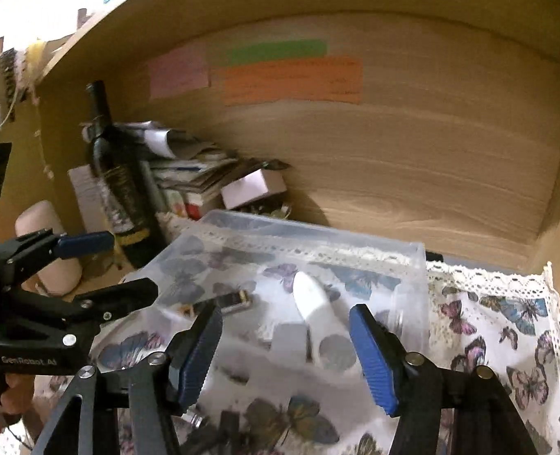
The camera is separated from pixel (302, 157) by 36.7 centimetres.
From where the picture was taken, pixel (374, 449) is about 12.8 centimetres away.
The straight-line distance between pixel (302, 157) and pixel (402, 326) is 26.8 centimetres.
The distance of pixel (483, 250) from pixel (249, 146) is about 41.3 centimetres.
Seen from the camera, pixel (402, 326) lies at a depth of 22.8 centimetres.
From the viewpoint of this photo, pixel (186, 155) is 35.3 centimetres away.
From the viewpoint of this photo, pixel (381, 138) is 30.7 centimetres away.
